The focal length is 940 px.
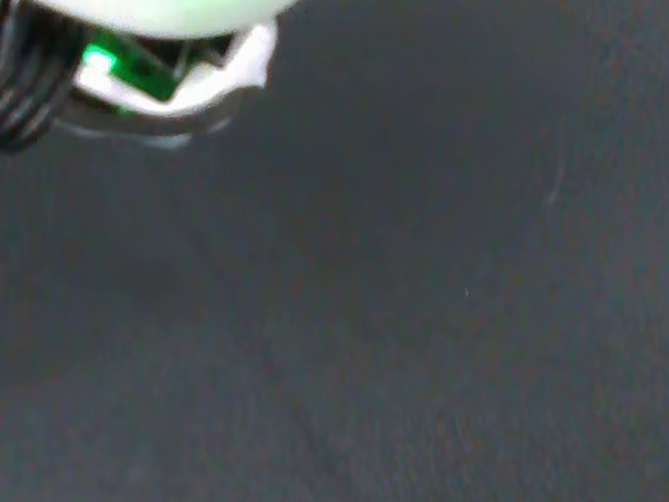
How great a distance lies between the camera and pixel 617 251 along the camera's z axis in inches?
11.43

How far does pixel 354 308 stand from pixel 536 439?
5.8cm

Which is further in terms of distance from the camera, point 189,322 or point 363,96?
point 363,96

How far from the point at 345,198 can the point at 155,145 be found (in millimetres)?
63

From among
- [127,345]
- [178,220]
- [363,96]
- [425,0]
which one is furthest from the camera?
[425,0]

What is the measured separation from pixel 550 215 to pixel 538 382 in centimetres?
7.5

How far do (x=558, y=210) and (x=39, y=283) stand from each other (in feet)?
0.53

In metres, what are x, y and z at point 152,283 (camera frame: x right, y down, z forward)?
(-0.049, 0.009, 0.249)

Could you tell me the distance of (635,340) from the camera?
0.26 m

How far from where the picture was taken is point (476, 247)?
0.925ft

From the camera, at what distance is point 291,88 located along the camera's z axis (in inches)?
13.36

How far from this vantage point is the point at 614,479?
0.22m

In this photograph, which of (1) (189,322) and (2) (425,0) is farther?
(2) (425,0)

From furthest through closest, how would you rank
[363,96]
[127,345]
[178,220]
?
[363,96], [178,220], [127,345]

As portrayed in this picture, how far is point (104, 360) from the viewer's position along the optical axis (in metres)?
0.23

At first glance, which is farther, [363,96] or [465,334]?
[363,96]

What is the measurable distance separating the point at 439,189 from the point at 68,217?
115mm

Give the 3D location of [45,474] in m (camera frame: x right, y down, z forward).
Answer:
(-0.061, 0.048, 0.197)

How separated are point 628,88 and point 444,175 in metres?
0.11

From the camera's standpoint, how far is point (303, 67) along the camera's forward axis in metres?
0.35

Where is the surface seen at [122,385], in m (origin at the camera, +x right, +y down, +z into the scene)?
(-0.050, 0.032, 0.220)

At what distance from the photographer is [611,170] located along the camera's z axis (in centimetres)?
32.5

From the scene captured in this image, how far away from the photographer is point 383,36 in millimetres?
382
